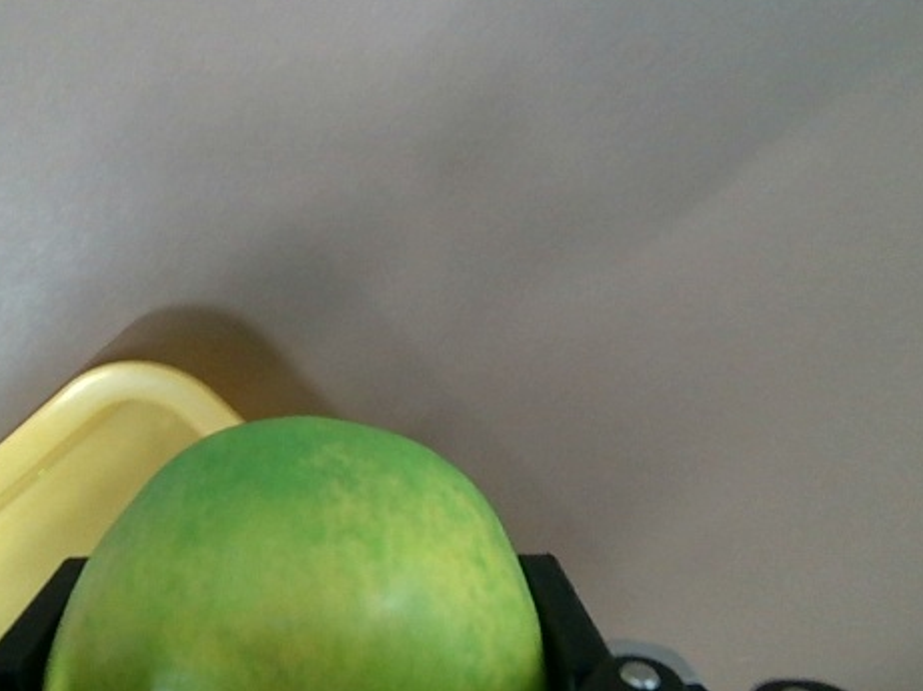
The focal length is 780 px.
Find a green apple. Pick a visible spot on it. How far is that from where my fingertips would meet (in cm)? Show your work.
Where the fingertips would meet: pixel (312, 575), depth ~ 16.4 cm
Green apple: pixel (307, 599), depth ~ 10.6 cm
Ahead = object depth - fingertip depth = 10.6 - 16.4 = -5.8 cm
Right of the fingertips ~ 0.3 cm
Down from the fingertips ~ -1.8 cm
Straight-line distance = sqrt(ahead**2 + right**2 + down**2) = sqrt((-5.8)**2 + 0.3**2 + (-1.8)**2) = 6.1 cm
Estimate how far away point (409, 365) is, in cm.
29.6
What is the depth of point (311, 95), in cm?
26.0
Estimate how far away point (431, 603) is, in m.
0.110
